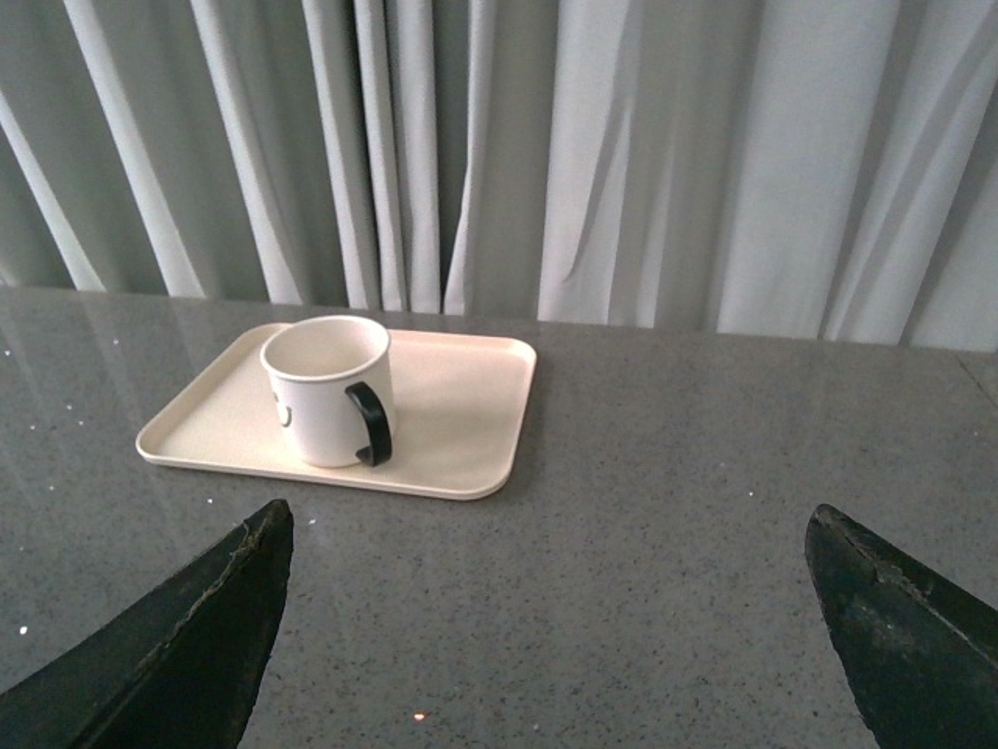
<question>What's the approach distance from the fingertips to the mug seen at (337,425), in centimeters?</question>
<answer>Something like 29.3 cm.</answer>
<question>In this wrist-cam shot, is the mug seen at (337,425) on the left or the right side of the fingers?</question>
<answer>My answer: left.</answer>
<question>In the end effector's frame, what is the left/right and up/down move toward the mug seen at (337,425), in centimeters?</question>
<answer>It's 12.5 cm left and 18.0 cm down.</answer>
